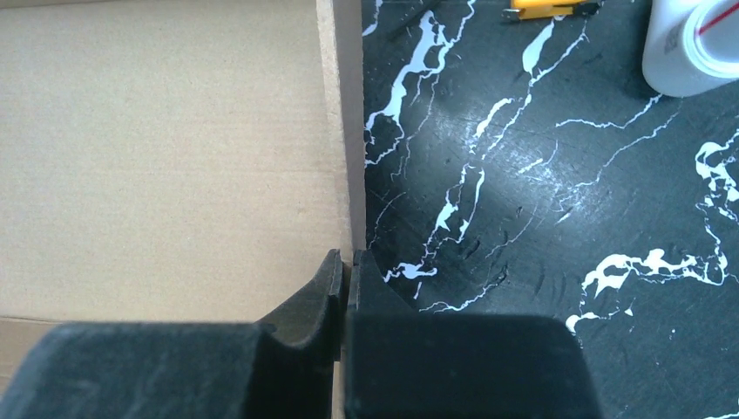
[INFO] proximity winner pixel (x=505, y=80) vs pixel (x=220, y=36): pixel (x=220, y=36)
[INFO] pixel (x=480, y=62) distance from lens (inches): 8.2
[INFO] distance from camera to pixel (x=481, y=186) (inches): 8.4
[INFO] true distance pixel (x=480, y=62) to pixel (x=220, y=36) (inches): 5.3
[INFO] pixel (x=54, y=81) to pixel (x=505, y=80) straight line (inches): 9.2
